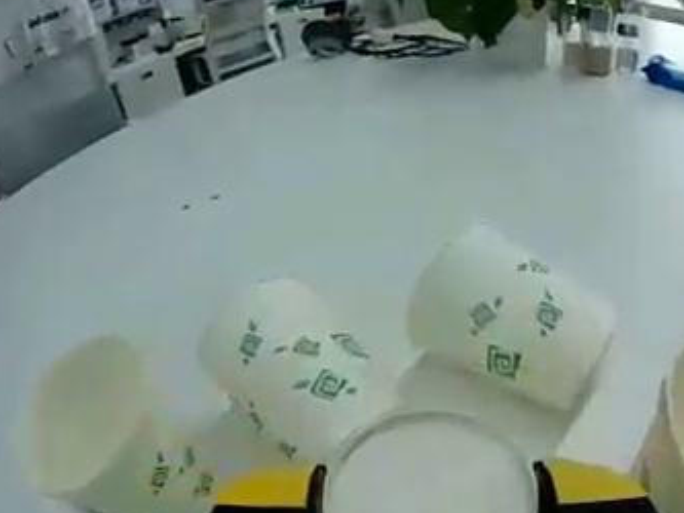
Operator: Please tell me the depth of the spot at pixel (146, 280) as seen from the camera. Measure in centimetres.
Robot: 34.6 cm or so.
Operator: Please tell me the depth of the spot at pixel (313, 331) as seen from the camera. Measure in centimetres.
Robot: 17.6 cm or so.
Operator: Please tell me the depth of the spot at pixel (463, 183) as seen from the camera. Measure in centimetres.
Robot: 36.9 cm or so.
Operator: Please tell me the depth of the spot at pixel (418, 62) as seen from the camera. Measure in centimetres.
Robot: 78.1 cm or so.
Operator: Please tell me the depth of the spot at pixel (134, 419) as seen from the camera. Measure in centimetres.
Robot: 13.6 cm or so.
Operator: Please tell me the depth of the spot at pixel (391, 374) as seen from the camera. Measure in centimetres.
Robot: 22.4 cm or so.
